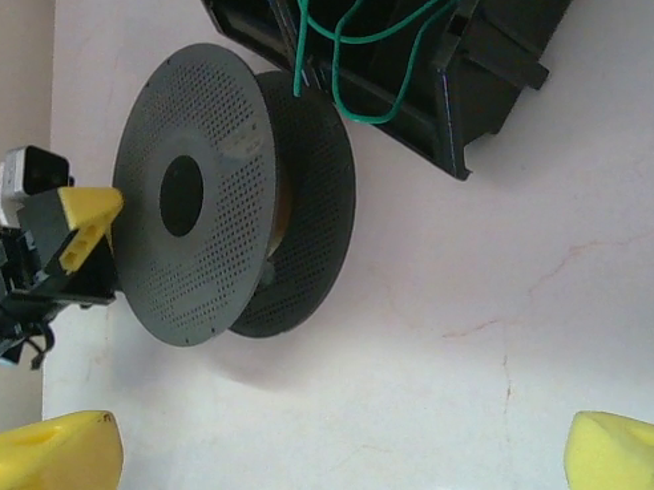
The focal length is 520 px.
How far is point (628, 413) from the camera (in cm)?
22.1
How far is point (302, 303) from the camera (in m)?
0.354
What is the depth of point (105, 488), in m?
0.090
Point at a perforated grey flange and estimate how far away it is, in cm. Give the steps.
Location: (189, 260)
Edge pixels: (195, 45), (195, 343)
Apparent size = 343 - 45 = 298 px
Real size: about 19.1 cm
Depth = focal length * real size / apparent size = 520 * 19.1 / 298 = 33.3 cm
